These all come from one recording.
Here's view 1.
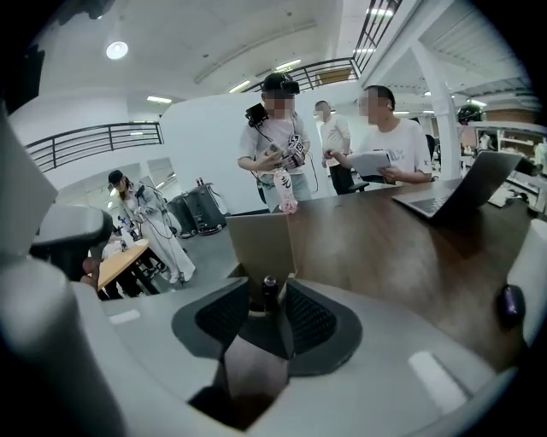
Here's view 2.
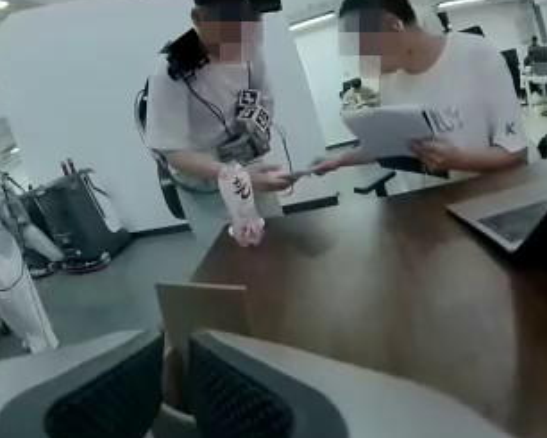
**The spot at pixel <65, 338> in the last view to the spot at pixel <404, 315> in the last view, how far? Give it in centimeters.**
about 215.7 centimeters

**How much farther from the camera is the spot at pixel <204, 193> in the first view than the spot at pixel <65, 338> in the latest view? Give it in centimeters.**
112.2 centimeters

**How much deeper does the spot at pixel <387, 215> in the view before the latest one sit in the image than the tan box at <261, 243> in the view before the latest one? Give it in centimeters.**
about 17.8 centimeters

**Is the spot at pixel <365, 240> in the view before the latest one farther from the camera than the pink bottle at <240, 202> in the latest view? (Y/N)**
N

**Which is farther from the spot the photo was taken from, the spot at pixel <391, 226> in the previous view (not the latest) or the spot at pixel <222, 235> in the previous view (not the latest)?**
the spot at pixel <222, 235> in the previous view (not the latest)

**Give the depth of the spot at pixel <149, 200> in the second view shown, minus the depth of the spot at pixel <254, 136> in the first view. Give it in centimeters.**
218.8 centimeters

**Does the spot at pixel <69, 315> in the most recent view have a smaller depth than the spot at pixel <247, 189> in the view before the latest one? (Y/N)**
Y

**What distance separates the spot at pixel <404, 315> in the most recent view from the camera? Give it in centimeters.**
about 33.5 centimeters

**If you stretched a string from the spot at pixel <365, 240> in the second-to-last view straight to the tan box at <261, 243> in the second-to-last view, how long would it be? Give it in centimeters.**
about 26.2 centimeters

